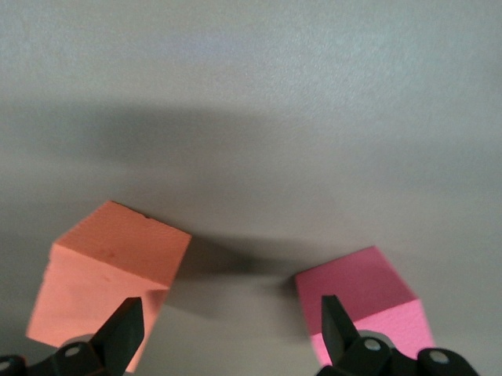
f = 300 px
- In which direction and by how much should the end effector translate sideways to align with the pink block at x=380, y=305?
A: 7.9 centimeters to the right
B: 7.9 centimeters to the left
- A
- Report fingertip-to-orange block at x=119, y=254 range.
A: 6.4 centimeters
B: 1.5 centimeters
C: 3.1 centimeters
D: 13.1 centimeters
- A
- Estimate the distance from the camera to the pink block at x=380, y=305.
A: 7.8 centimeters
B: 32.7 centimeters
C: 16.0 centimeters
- C
